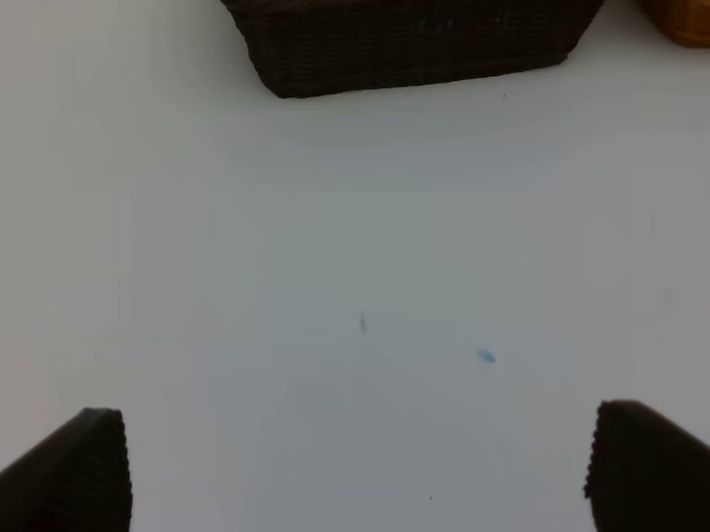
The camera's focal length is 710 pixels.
<question>how far should the hand go to the side and up or down to be in front of the dark basket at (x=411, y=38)
Roughly is fine.</question>
<answer>right 50 mm; up 17 mm</answer>
<question>I'd like the distance from the camera to the dark basket. Roughly is fine.</question>
<answer>about 513 mm</answer>
